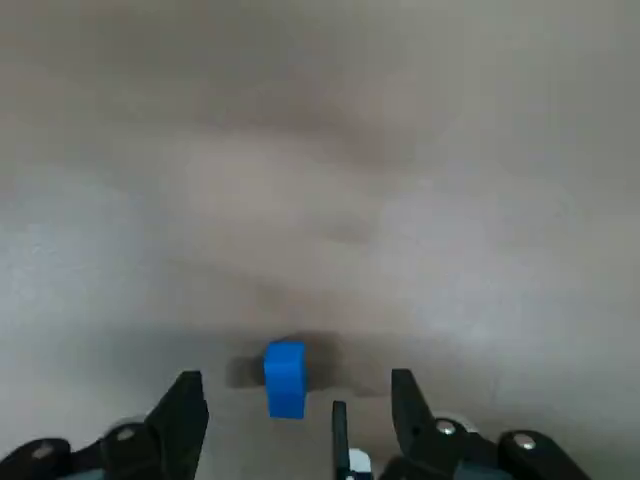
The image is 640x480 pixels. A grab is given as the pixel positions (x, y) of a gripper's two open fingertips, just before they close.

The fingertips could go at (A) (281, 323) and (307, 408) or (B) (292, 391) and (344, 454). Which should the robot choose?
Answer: A

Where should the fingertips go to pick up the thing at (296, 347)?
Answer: [[252, 369], [324, 368]]

